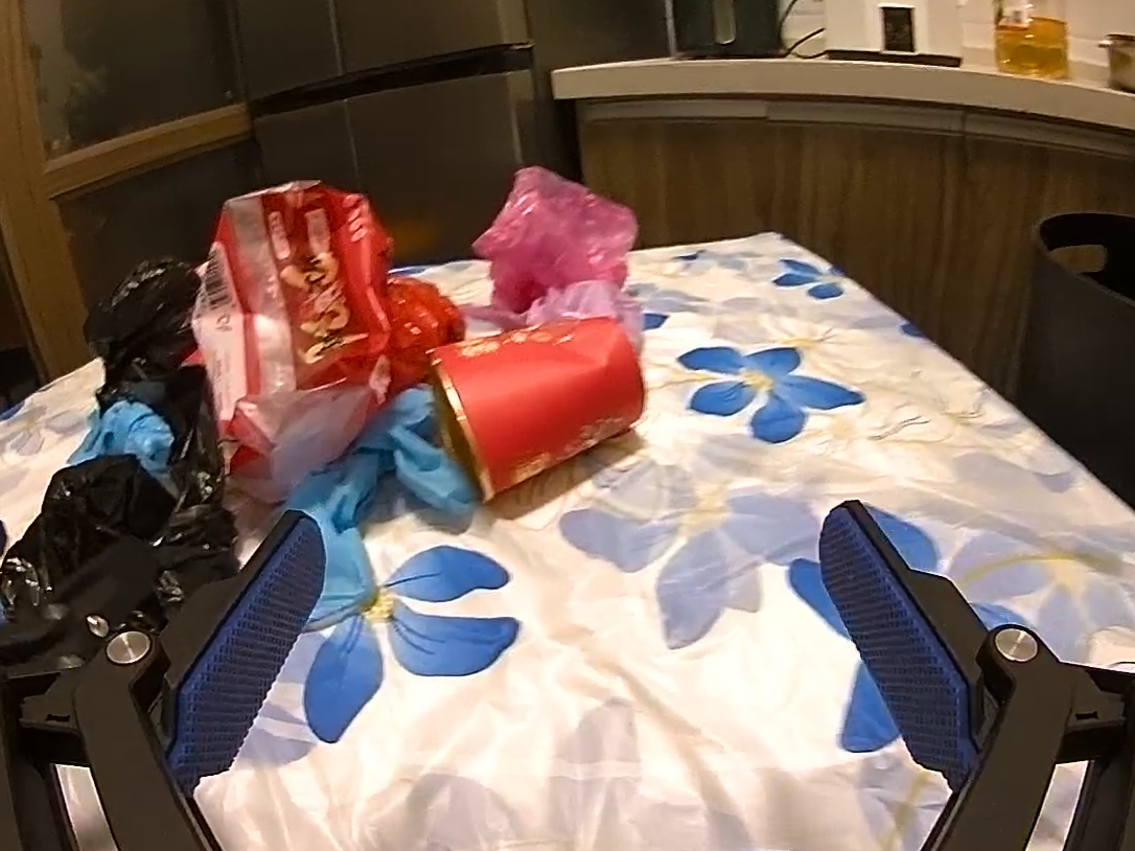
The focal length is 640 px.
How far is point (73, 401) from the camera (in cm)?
36.5
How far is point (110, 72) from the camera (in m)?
0.973
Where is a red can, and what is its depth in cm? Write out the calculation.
Pixel: (524, 400)
Edges: (507, 331), (569, 458)
Apparent size = sqrt((569 - 507)**2 + (458 - 331)**2) = 141 px
Physical size ~ 6.1 cm
Depth = focal length * physical size / apparent size = 640 * 6.1 / 141 = 27.7 cm
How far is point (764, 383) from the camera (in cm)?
33.2
